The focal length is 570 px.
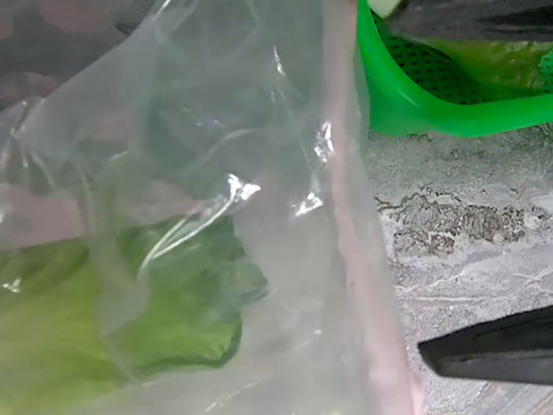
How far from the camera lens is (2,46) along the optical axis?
34.2 cm

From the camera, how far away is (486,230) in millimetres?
401

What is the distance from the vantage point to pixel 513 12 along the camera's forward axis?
14.1 centimetres

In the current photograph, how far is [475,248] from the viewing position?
0.393m

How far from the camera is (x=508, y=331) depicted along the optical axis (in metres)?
0.132

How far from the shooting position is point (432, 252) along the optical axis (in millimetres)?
381

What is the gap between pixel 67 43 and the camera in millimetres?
352

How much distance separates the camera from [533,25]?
14.4 centimetres
